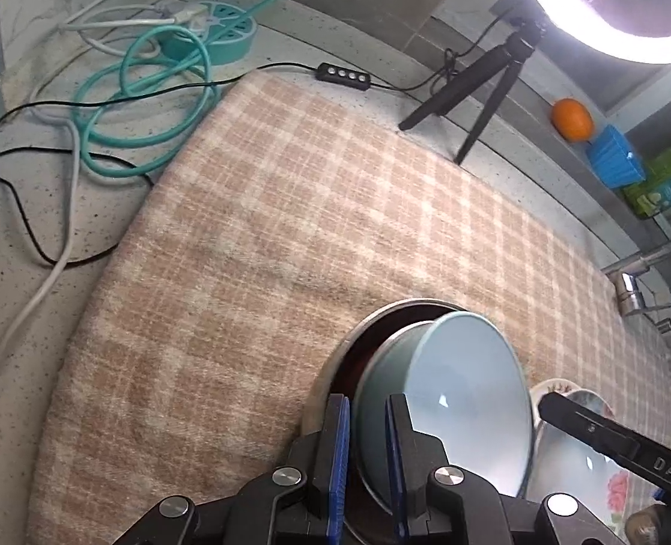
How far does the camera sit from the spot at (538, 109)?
48 centimetres
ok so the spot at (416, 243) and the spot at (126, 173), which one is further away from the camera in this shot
The spot at (416, 243)
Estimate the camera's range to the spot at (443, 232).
33 centimetres
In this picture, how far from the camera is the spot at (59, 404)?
16 centimetres
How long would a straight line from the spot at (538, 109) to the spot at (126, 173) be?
56 centimetres
